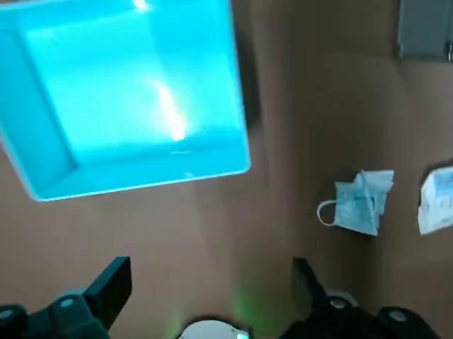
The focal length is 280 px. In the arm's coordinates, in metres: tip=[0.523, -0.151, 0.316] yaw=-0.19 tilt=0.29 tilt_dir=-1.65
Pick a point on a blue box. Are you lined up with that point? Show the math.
Blue box: at (122, 95)
Going straight down, the gripper lands at: (219, 126)
Error right in the picture ≈ -0.150 m
Error up in the picture ≈ 0.051 m
Picture right, in the arm's axes = (cos(yaw), sin(yaw)) = (cos(-0.19), sin(-0.19)) = (0.982, -0.189)
Picture up, in the arm's axes = (-sin(yaw), cos(yaw)) = (0.189, 0.982)
Move = error right × picture right + error up × picture up = -0.150 × (0.982, -0.189) + 0.051 × (0.189, 0.982) = (-0.138, 0.078) m
New position = tip + move = (0.523, -0.151) + (-0.138, 0.078) = (0.385, -0.073) m
Length of the move = √((-0.138)² + 0.078²) = 0.159 m
Lined up (within 0.02 m)? 0.159 ≥ 0.02, so no
